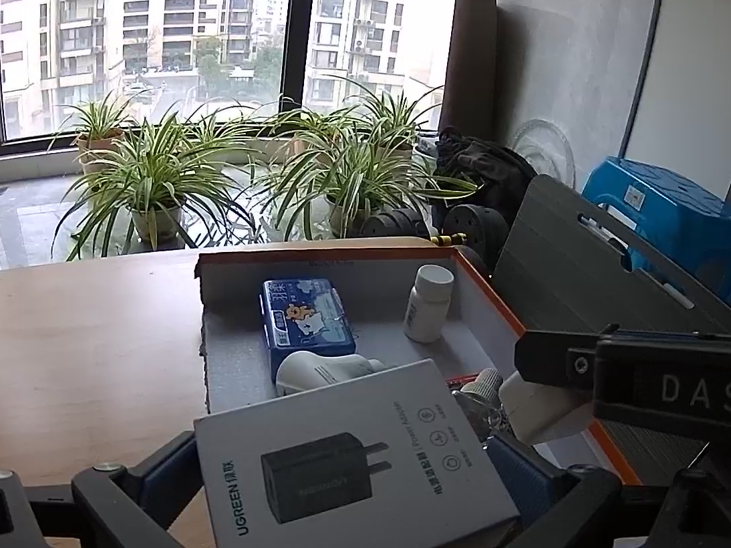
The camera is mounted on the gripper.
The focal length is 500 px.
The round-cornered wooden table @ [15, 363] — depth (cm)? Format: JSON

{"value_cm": 32.5}

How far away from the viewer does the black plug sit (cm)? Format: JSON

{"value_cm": 12.2}

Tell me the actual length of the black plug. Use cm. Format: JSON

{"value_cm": 2.7}

